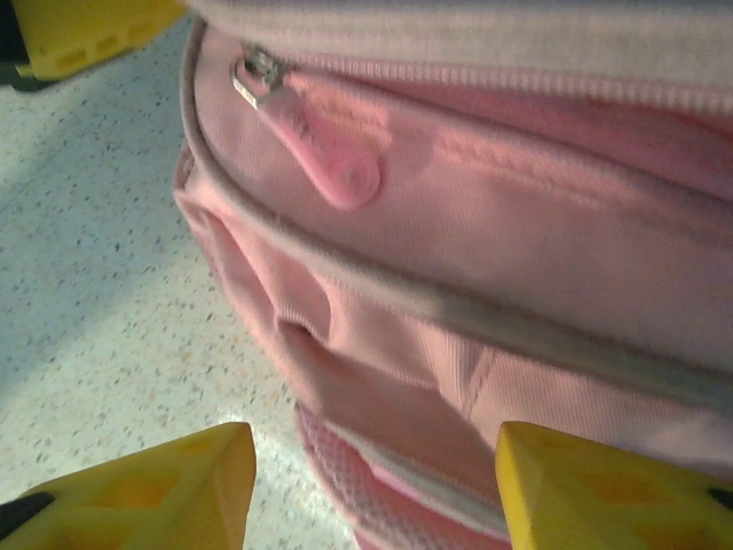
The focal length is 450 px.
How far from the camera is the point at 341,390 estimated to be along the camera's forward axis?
0.424 ft

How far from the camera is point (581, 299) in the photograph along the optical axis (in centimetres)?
8.6

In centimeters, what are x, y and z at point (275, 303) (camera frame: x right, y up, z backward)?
(-2.7, -0.7, -13.0)

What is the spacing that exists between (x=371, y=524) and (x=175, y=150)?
21.7 cm

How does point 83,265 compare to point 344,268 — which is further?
point 83,265

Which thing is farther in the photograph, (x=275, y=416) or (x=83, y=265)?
(x=83, y=265)

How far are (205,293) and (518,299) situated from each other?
186mm

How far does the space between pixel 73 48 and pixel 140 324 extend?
0.503ft

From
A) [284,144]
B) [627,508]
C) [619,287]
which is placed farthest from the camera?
[284,144]

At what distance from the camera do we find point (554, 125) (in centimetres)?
8.4

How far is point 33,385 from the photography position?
0.834ft

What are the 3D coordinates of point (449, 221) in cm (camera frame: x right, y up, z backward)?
(1.7, 1.2, -9.3)

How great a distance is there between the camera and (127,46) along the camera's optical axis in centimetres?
13.9

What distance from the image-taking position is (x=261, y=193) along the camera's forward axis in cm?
10.8

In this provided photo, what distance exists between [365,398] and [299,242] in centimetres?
5.1

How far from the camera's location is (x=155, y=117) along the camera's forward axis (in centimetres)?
25.7

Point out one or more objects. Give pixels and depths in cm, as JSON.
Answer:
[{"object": "pocket", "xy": [515, 229], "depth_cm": 8.9}]

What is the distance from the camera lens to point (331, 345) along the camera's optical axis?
0.126 m
